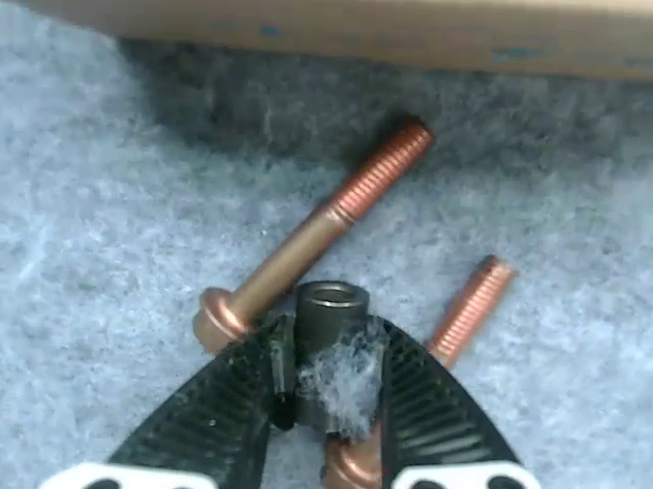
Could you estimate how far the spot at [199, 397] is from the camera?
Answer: 9.3 cm or so.
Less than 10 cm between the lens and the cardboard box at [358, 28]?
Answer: yes
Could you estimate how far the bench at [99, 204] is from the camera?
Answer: I'd estimate 12.5 cm.
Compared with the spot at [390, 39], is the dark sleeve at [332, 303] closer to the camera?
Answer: no
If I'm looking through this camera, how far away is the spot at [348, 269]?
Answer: Maybe 12.0 cm.
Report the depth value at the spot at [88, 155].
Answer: It's 12.3 cm away.
